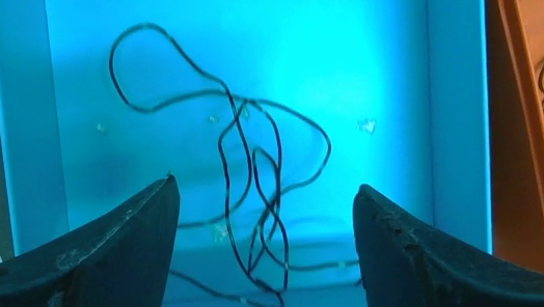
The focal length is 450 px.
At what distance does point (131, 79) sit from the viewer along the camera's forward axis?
8.40 inches

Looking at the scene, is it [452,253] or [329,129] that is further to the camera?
[329,129]

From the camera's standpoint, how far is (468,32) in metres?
0.180

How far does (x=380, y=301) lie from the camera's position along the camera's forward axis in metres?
0.114

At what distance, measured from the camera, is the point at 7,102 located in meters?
0.161

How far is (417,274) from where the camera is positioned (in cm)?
8.5

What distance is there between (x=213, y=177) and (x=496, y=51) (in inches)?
5.51

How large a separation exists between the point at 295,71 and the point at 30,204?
130 mm

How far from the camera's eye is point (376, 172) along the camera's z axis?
22.9cm

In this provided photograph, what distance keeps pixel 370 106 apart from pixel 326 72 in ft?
0.092

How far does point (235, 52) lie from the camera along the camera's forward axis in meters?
0.216

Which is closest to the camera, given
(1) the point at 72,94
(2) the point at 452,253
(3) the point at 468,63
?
(2) the point at 452,253

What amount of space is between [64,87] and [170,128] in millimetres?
53

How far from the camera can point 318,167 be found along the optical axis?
226mm

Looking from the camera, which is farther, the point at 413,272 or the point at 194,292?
the point at 194,292

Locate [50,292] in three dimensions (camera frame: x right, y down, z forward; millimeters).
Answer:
(-32, 20, 65)

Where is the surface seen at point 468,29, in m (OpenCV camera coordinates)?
(0.080, -0.050, 0.180)

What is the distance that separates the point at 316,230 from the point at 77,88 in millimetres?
136

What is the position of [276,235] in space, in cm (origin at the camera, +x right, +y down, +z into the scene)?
(0.2, 4.2, 23.0)

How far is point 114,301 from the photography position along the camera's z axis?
0.302ft

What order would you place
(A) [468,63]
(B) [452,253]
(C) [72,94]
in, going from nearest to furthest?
(B) [452,253] < (A) [468,63] < (C) [72,94]

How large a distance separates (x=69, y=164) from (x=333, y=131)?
130mm

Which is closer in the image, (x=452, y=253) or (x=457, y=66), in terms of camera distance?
(x=452, y=253)
